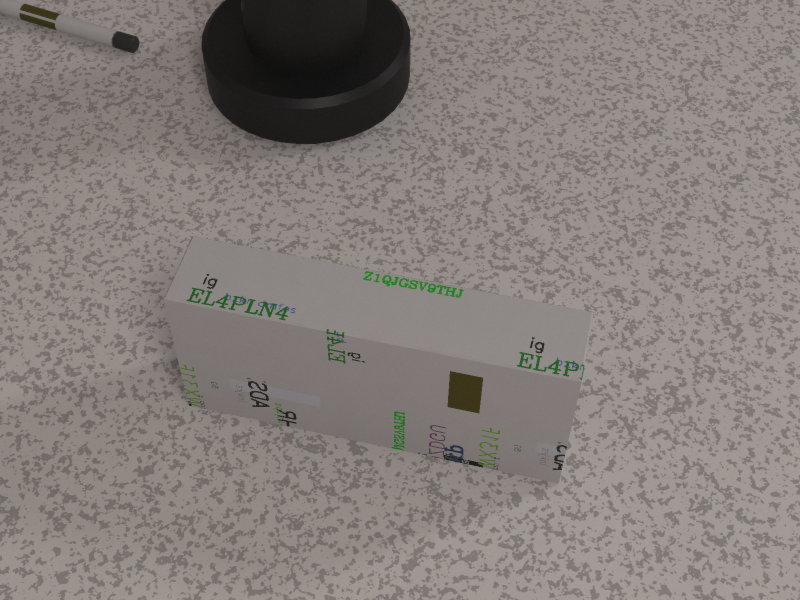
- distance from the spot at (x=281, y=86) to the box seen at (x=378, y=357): 0.224 m.
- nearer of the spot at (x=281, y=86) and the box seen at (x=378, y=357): The box seen at (x=378, y=357).
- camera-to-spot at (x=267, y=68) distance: 0.680 m.
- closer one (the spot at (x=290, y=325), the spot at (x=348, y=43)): The spot at (x=290, y=325).
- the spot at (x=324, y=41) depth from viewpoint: 0.663 m.
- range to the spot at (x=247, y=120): 0.684 m.
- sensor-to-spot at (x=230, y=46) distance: 0.691 m.
